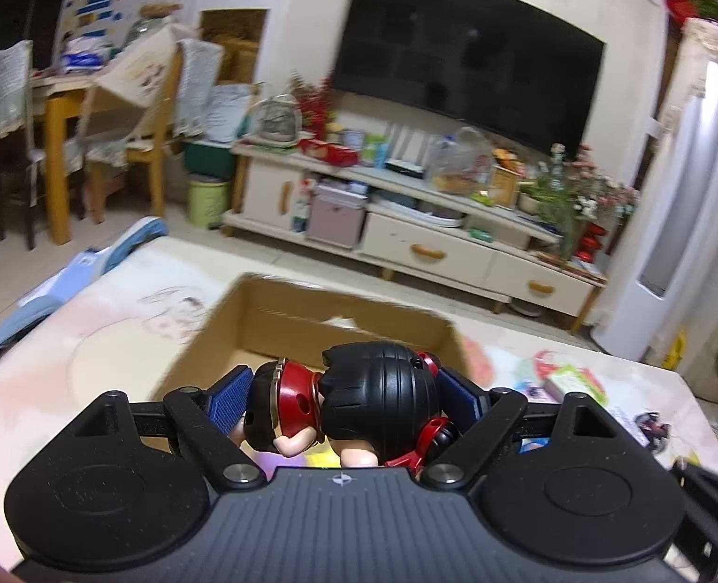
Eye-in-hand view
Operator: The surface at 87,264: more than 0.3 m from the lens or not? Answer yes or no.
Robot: Yes
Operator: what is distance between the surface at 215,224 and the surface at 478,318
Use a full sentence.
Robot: The vector from the surface at 215,224 to the surface at 478,318 has a length of 1.28 m.
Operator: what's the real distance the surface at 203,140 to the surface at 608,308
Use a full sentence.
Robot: Measured point to point, the surface at 203,140 and the surface at 608,308 are 2.08 m apart.
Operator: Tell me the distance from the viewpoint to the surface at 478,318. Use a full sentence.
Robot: Relative to the camera, the surface at 478,318 sits at a depth of 1.39 m.
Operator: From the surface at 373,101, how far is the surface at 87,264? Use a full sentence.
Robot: The real-world distance between the surface at 373,101 and the surface at 87,264 is approximately 1.43 m.
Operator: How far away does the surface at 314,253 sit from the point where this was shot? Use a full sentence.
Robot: From the lens, the surface at 314,253 is about 1.53 m away.
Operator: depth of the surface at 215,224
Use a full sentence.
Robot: From the viewpoint of this photo, the surface at 215,224 is 1.57 m away.
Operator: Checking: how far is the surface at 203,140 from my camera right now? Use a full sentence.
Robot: In camera coordinates, the surface at 203,140 has a depth of 1.43 m.
